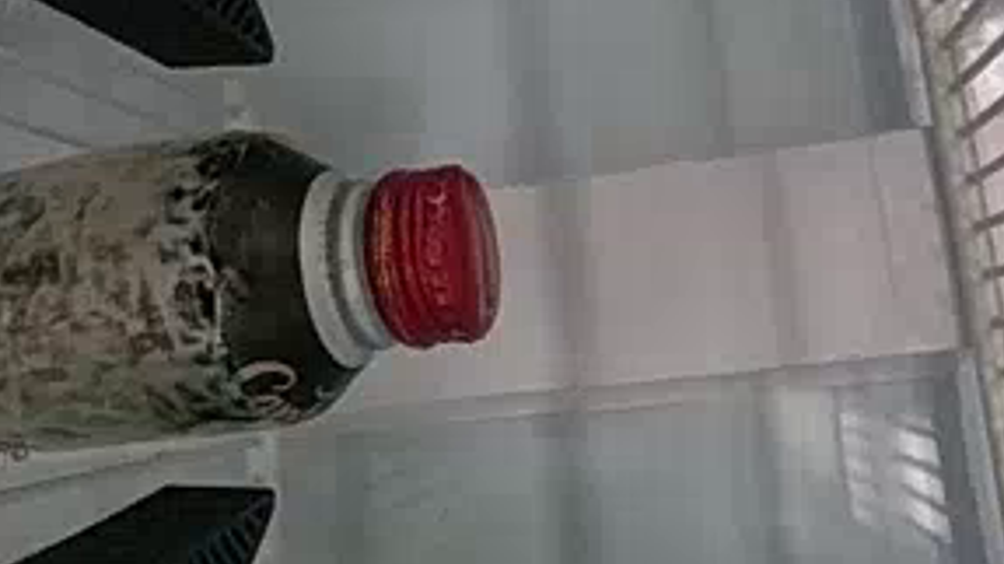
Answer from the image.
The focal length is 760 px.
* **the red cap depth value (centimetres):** 14.8
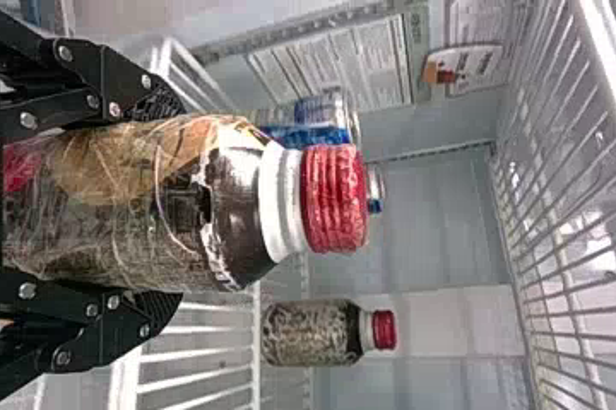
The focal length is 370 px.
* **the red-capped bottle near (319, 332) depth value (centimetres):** 35.0
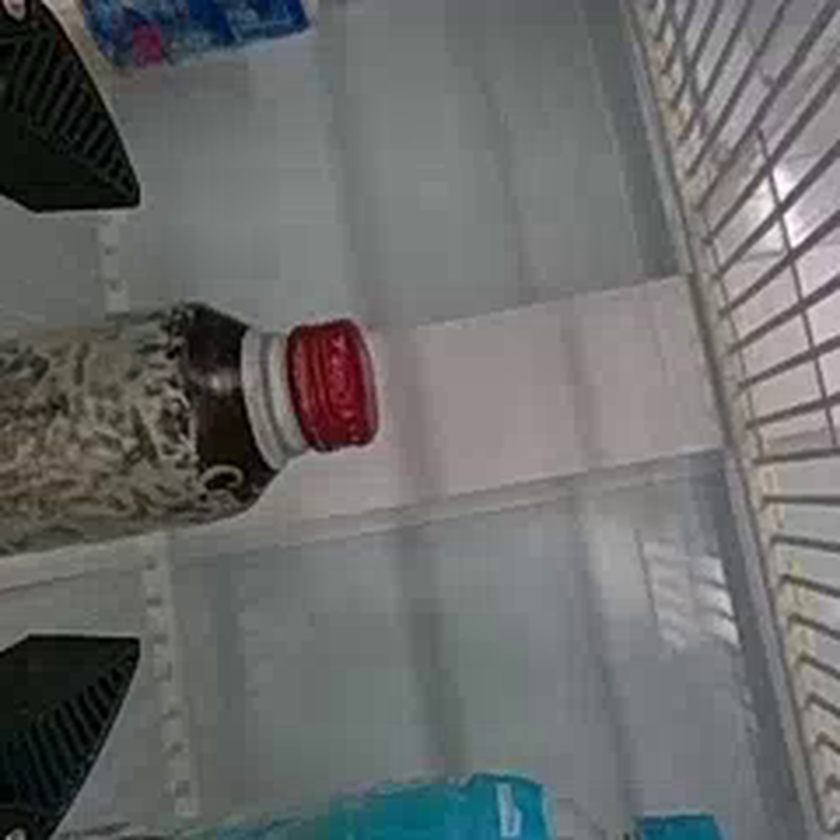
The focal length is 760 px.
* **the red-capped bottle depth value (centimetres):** 19.8
